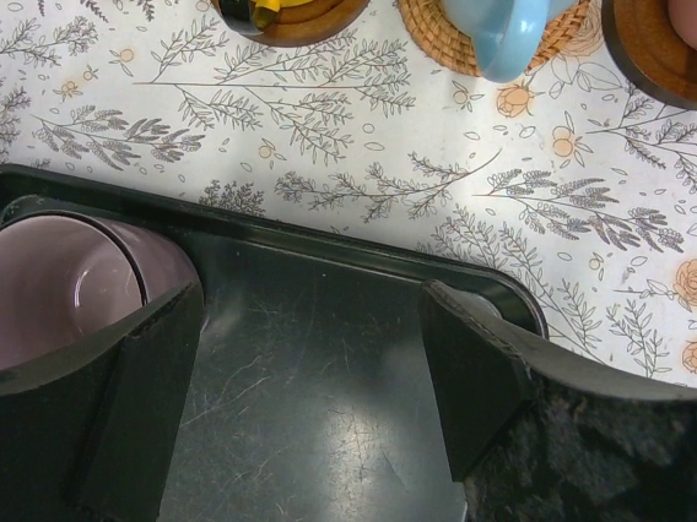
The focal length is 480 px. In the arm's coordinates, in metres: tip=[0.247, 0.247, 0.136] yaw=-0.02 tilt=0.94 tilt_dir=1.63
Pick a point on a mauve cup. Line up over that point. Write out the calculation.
Mauve cup: at (53, 277)
Where the gripper would land: (336, 280)
Error right in the picture: about -0.152 m
Error up in the picture: about 0.002 m
Picture right, in the arm's axes = (cos(yaw), sin(yaw)) = (cos(-0.02), sin(-0.02)) = (1.000, -0.020)
Picture up, in the arm's axes = (-sin(yaw), cos(yaw)) = (0.020, 1.000)
Move = error right * picture right + error up * picture up = -0.152 * (1.000, -0.020) + 0.002 * (0.020, 1.000) = (-0.152, 0.005) m
Target = tip + move = (0.247, 0.247) + (-0.152, 0.005) = (0.095, 0.252) m
Distance to move = sqrt((-0.152)^2 + 0.005^2) = 0.152 m
Lined up already (within 0.02 m)? 0.152 >= 0.02, so no
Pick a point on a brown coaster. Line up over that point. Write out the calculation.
Brown coaster: at (649, 53)
Where the gripper would land: (336, 280)
Error right in the picture: about 0.171 m
Error up in the picture: about 0.121 m
Picture right, in the arm's axes = (cos(yaw), sin(yaw)) = (cos(-0.02), sin(-0.02)) = (1.000, -0.020)
Picture up, in the arm's axes = (-sin(yaw), cos(yaw)) = (0.020, 1.000)
Move = error right * picture right + error up * picture up = 0.171 * (1.000, -0.020) + 0.121 * (0.020, 1.000) = (0.173, 0.118) m
Target = tip + move = (0.247, 0.247) + (0.173, 0.118) = (0.420, 0.365) m
Distance to move = sqrt(0.173^2 + 0.118^2) = 0.209 m
Lined up already (within 0.02 m)? 0.209 >= 0.02, so no
